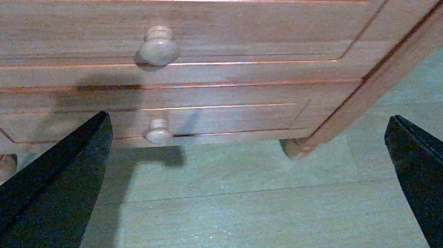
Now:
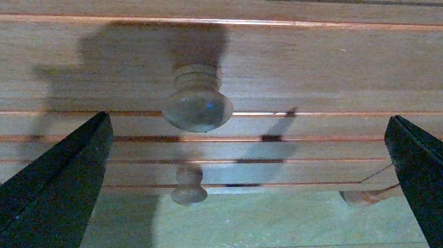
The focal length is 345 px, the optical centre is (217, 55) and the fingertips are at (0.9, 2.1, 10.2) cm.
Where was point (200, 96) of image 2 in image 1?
[158, 44]
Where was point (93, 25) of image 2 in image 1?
[101, 2]
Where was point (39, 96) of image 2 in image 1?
[64, 51]
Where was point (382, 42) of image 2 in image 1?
[260, 10]
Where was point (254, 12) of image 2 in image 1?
out of view
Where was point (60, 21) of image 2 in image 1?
[83, 0]
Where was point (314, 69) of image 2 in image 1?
[226, 28]
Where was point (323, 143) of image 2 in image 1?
[247, 88]
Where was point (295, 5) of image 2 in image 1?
out of view
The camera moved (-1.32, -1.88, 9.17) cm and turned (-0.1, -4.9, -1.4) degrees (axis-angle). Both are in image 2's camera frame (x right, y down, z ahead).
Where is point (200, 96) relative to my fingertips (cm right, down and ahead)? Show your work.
Same point in image 1: (158, 44)
Lens distortion: small
Corrected for the turn = (158, 44) rotated by (0.1, 4.9, 1.4) degrees = (188, 42)
Shift in y = 42 - 96 = -54 px
Pixels from centre = 42 - 55 = -13 px
Depth = (focal length * move down - pixels from centre * move ahead) / shift = (345 * (-1.88) - (-13) * 9.17) / (-54) = (-648.6 - (-119.21)) / (-54) = -529.39 / (-54) = 9.8 cm
Right of the camera = (x - centre x) * depth / focal length = (200 - 217) * 9.8 / 345 = -0.5 cm
Down from the camera = (y - centre y) * depth / focal length = (96 - 55) * 9.8 / 345 = 1.2 cm
Offset = (right, down, depth) - fingertips = (-0.5, 1.2, 9.8) - (0.9, 2.1, 10.2) = (-1.4, -0.9, -0.4) cm
Is that point where the fingertips would close? yes
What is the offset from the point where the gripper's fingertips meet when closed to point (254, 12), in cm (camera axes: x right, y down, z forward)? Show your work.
Same point in image 1: out of view, so can't triangulate
Depth ≈ 9.0 cm
Right of the camera = (x - centre x) * depth / focal length = (254 - 217) * 9.0 / 345 = 1.0 cm
Down from the camera = (y - centre y) * depth / focal length = (12 - 55) * 9.0 / 345 = -1.1 cm
Offset = (right, down, depth) - fingertips = (1.0, -1.1, 9.0) - (0.9, 2.1, 10.2) = (0.1, -3.2, -1.2) cm
Is that point where the fingertips would close? no
